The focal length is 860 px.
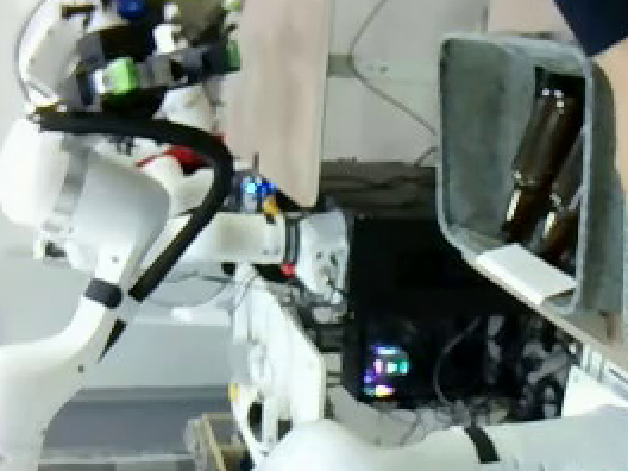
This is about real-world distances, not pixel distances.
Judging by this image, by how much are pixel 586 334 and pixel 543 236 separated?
134 mm

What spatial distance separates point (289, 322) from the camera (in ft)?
7.662

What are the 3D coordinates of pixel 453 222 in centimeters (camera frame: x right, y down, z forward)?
(14.8, -1.5, 92.1)

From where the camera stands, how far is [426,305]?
2.632 metres

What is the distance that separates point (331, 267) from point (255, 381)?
70.0cm

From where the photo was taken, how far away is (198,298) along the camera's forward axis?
9.942ft

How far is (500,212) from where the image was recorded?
36.47 inches

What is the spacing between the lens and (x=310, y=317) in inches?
104.96

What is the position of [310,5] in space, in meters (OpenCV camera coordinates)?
(-0.016, -0.514, 1.904)

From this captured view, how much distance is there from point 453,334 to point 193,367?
133.74 inches

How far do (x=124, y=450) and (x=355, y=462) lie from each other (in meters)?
5.077

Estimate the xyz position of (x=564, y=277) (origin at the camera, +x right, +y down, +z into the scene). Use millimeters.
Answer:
(227, 37, 764)

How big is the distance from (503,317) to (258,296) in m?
0.833

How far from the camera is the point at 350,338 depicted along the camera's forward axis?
293.1cm

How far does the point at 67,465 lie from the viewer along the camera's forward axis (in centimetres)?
540.8

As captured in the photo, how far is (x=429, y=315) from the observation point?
8.981 ft

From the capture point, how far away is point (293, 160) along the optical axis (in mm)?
2002
